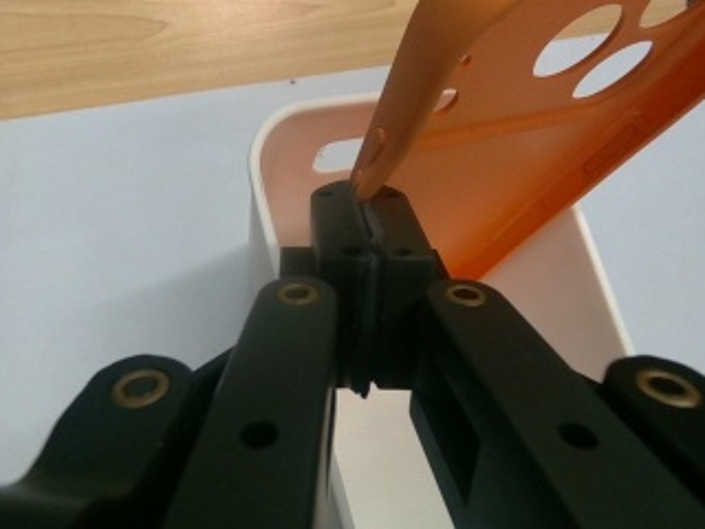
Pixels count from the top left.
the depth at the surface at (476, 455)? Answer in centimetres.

7 centimetres.

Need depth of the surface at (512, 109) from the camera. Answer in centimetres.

12 centimetres.

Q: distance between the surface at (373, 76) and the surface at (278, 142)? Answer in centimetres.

14 centimetres.

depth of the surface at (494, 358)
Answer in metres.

0.07 metres.

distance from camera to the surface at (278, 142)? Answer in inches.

6 inches.

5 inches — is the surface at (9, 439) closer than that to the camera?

No.

